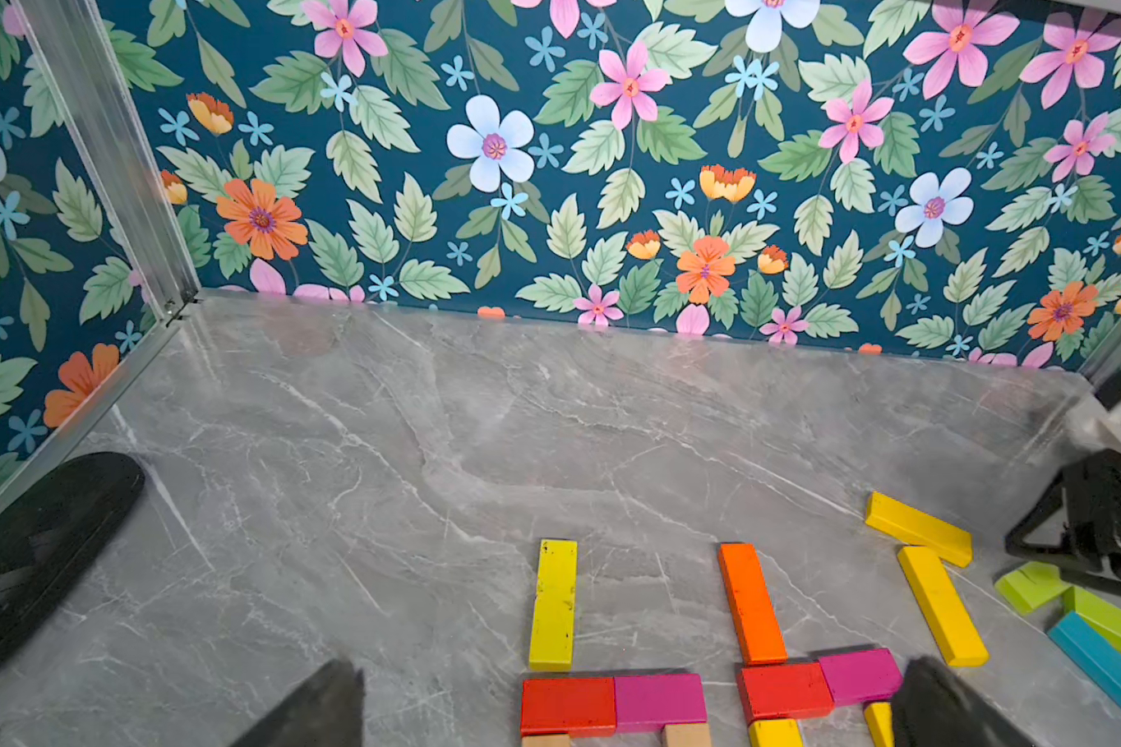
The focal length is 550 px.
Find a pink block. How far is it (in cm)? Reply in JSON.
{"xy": [654, 700], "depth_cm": 36.5}
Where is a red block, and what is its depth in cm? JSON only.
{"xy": [561, 703], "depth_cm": 35.2}
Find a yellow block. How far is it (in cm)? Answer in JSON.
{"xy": [944, 610], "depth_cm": 44.6}
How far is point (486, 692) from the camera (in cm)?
36.3
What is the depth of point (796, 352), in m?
0.688
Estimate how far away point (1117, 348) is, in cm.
73.8
